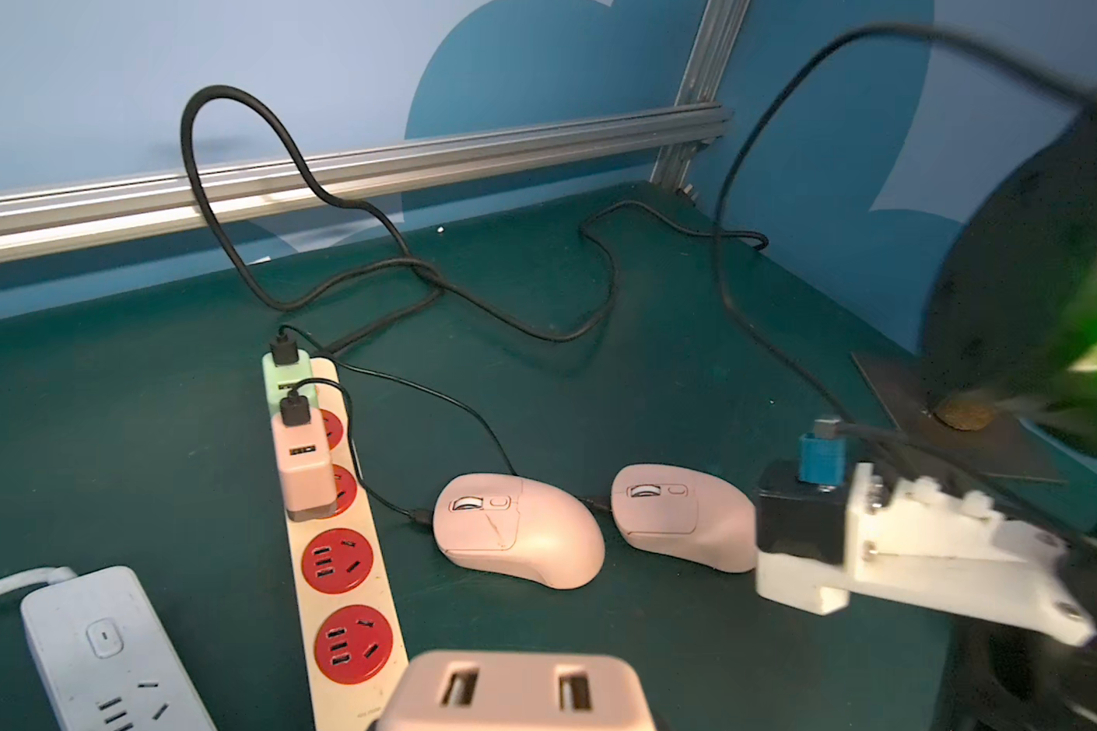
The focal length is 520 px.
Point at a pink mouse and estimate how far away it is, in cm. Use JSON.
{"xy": [519, 526], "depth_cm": 29.4}
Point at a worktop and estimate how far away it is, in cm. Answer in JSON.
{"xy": [17, 445], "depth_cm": 31.3}
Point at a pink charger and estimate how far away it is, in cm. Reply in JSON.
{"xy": [510, 722], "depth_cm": 7.3}
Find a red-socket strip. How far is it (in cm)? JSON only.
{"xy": [341, 568], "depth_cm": 26.7}
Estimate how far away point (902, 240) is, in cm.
55.8
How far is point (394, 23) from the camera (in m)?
0.421
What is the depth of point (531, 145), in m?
0.523
